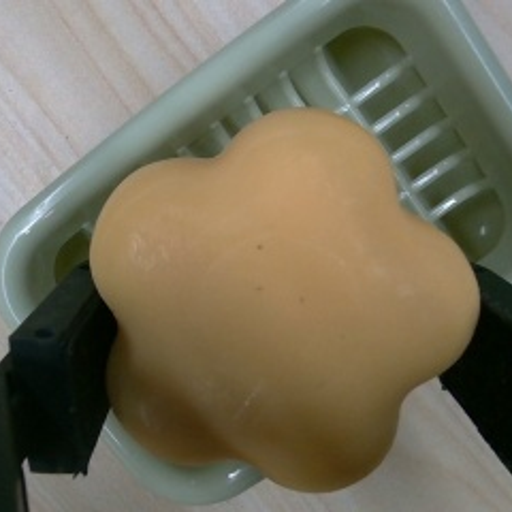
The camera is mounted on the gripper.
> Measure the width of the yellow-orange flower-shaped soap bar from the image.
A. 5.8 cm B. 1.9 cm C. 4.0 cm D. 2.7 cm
A
